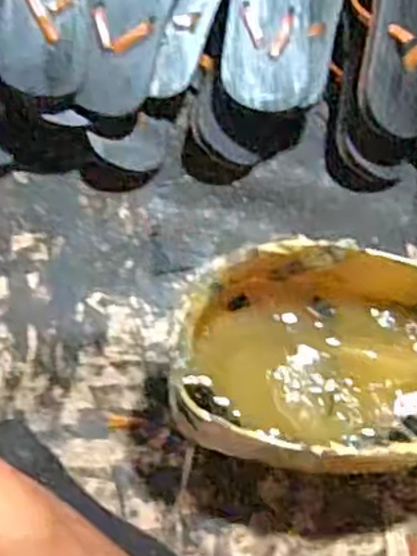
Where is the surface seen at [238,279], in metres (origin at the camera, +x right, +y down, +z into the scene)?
(0.019, 0.001, 0.505)

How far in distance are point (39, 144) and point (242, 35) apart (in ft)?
0.590

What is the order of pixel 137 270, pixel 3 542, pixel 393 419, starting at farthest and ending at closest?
pixel 137 270, pixel 393 419, pixel 3 542

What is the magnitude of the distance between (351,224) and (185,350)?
214 mm

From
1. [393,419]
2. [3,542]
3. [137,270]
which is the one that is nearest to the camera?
[3,542]

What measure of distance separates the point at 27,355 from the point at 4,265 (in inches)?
2.95

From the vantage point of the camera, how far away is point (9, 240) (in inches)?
24.14

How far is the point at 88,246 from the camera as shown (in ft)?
2.027

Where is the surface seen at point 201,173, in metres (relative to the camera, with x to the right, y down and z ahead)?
(-0.006, -0.084, 0.639)

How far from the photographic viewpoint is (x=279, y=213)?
63.8 cm

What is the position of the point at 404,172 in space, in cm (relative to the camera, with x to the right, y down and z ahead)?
(15.3, -8.3, 63.3)

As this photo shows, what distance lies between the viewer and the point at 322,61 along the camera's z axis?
60.6 centimetres

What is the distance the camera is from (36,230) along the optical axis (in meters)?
0.618

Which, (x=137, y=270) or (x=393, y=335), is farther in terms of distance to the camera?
(x=137, y=270)

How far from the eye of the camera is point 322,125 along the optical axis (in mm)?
641

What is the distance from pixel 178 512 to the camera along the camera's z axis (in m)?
0.562

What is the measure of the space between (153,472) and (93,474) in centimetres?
4.3

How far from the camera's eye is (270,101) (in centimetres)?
58.9

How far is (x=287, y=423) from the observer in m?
0.544

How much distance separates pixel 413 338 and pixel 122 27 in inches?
12.16

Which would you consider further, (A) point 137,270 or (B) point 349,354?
(A) point 137,270

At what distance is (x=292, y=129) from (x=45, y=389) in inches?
11.07
